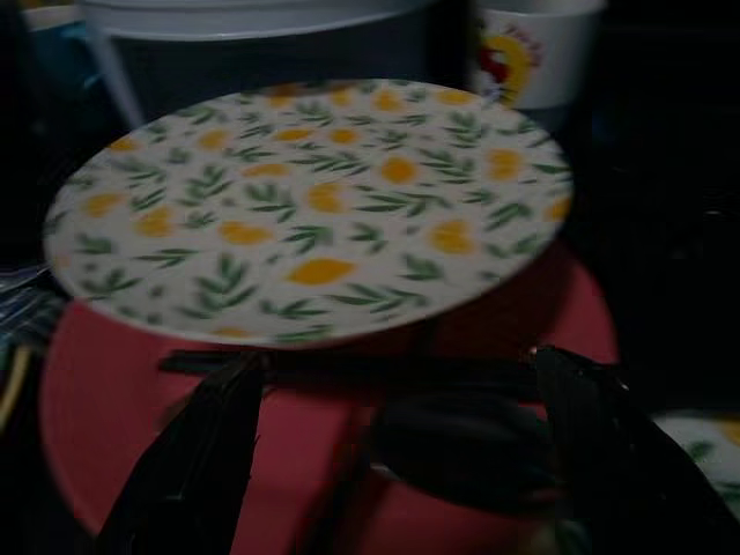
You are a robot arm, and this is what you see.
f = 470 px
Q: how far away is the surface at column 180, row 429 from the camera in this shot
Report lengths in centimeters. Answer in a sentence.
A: The depth is 8 cm.
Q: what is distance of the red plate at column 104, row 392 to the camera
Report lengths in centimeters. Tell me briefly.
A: Approximately 17 cm.
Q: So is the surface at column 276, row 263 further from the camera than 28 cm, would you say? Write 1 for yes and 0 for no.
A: 0
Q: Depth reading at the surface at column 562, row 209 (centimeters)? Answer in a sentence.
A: I'd say 16 cm.
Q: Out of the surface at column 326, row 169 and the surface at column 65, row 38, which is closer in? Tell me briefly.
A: The surface at column 326, row 169, it seems.
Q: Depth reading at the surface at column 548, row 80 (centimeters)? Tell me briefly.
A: Roughly 32 cm.
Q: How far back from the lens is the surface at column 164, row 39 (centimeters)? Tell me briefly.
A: 25 cm, roughly.
